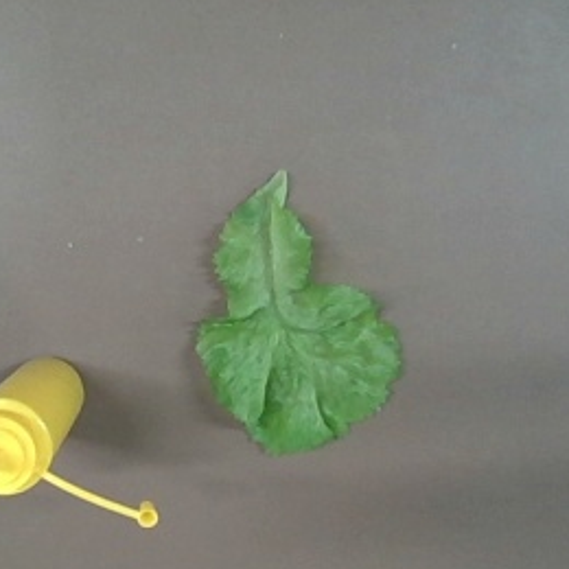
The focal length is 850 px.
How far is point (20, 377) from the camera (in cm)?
47.1
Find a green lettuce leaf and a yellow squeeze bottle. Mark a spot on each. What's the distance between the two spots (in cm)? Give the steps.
Green lettuce leaf: at (303, 362), depth ≈ 52.7 cm
Yellow squeeze bottle: at (7, 438), depth ≈ 38.9 cm
Difference in the image plane ≈ 16.0 cm
Depth difference = 52.7 - 38.9 = 13.8 cm
Straight-line distance = √(difference in the image plane² + depth difference²) = √(16.0² + 13.8²) = 21.1 cm
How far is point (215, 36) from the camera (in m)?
0.499
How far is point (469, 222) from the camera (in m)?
0.521
